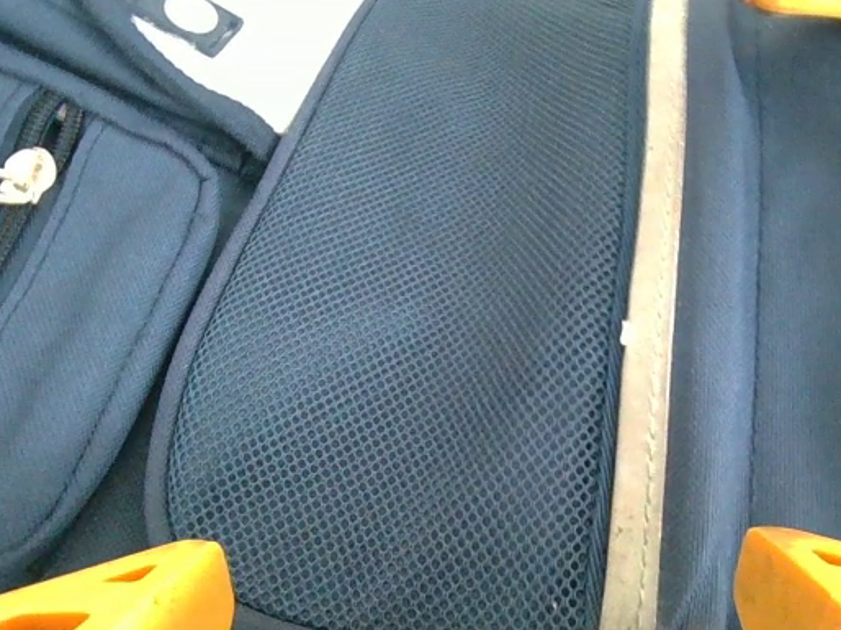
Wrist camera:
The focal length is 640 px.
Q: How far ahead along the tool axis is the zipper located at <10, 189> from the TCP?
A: 7.2 cm.
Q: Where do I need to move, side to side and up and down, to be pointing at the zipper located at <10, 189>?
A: 10.6 cm to the left and 3.8 cm up.
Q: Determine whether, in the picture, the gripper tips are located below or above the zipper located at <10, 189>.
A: Below.
